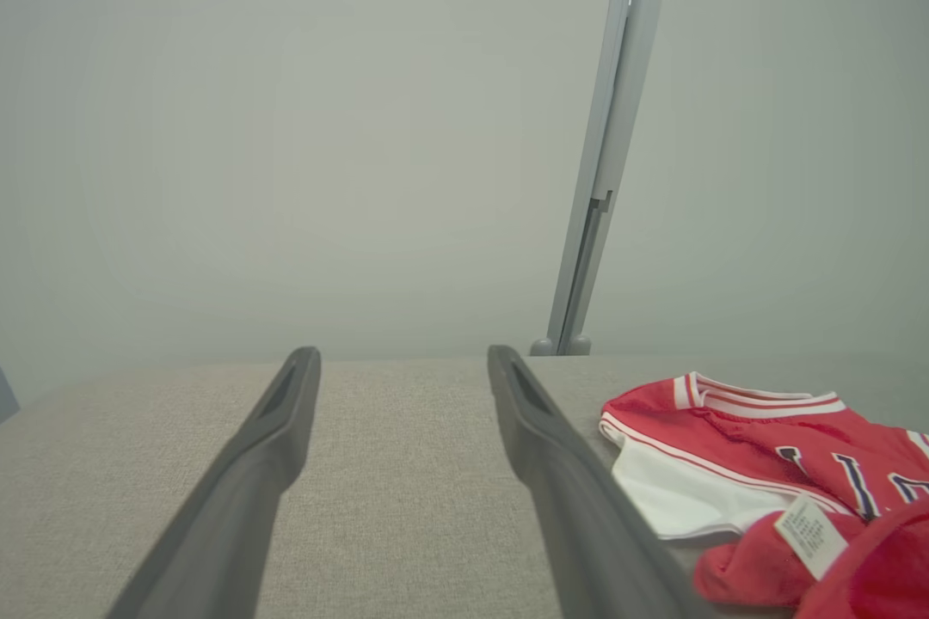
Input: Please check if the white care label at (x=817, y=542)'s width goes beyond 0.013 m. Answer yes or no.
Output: Yes
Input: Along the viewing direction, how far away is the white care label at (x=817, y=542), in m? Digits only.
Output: 0.188
